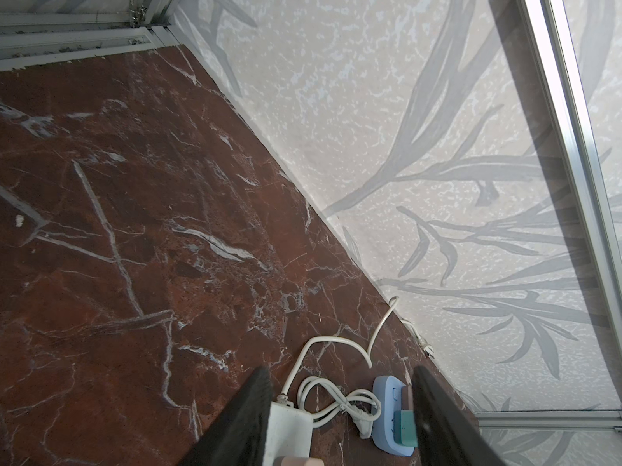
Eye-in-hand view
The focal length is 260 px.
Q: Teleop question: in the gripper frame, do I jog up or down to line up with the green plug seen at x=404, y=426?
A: down
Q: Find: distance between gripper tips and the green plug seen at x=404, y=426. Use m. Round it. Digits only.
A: 0.40
